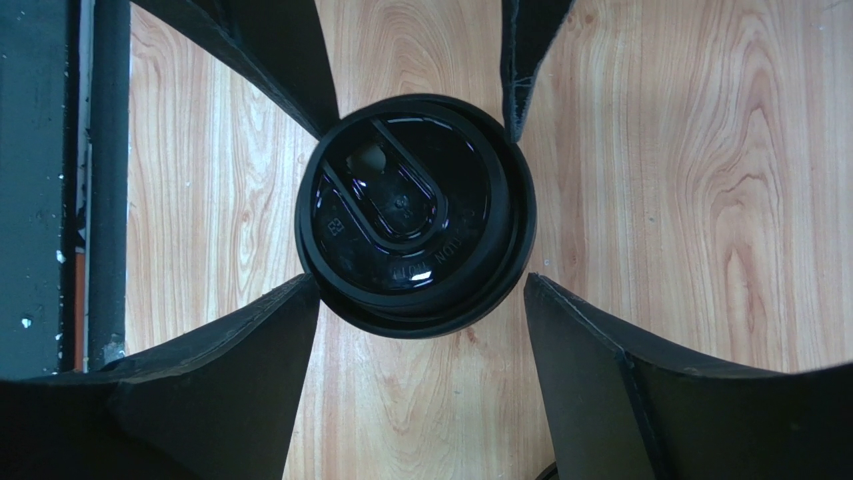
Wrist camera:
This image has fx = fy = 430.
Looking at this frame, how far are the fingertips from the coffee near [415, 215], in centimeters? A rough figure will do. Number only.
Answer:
3
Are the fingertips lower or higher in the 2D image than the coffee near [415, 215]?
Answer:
lower
